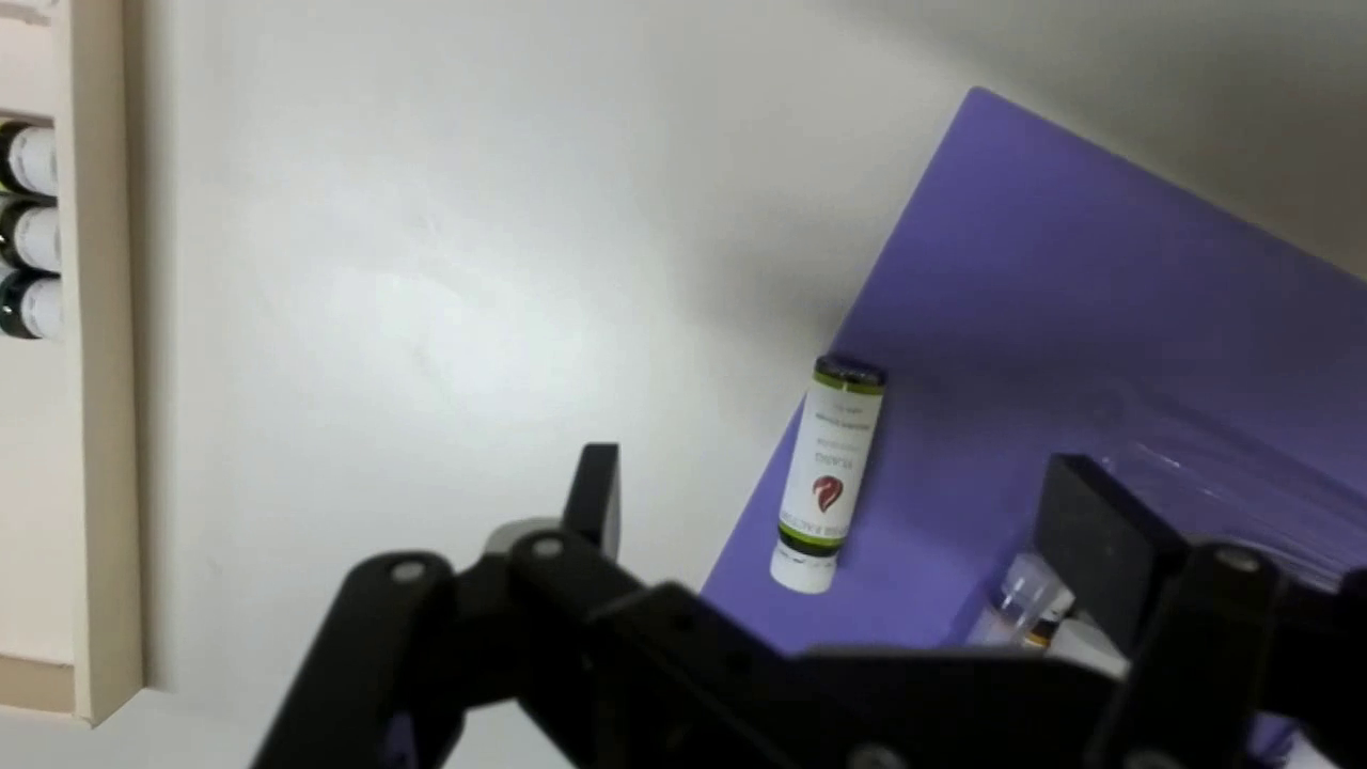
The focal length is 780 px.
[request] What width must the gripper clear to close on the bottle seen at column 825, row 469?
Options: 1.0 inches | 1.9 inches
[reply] 1.0 inches
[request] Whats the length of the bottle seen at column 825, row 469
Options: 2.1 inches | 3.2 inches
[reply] 3.2 inches
